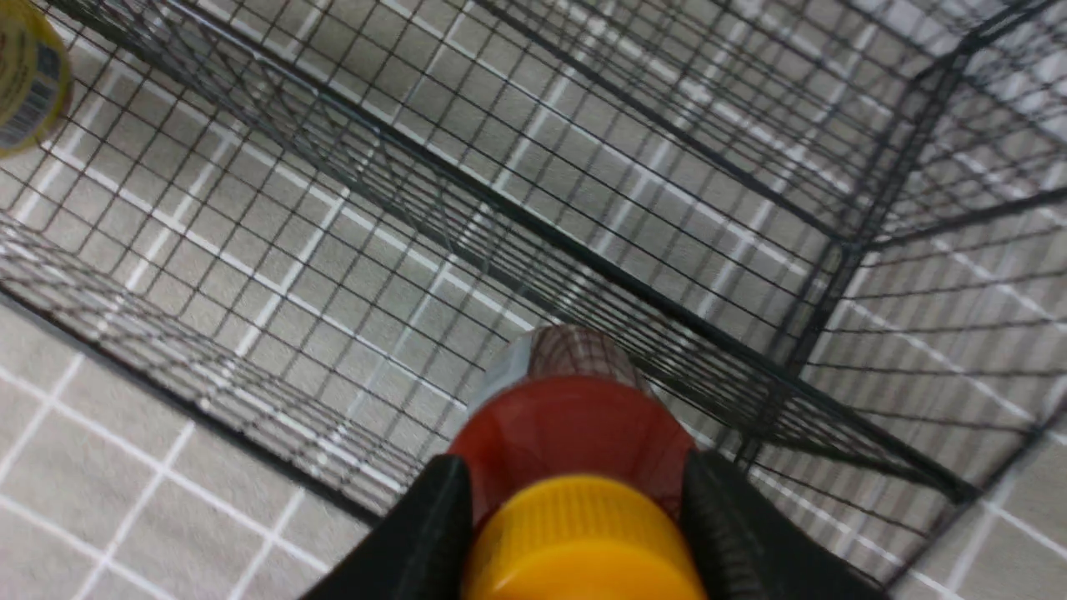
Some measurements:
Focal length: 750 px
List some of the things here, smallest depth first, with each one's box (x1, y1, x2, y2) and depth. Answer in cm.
1. yellow container: [0, 0, 72, 158], 22.3 cm
2. black wire basket: [0, 0, 1067, 586], 31.1 cm

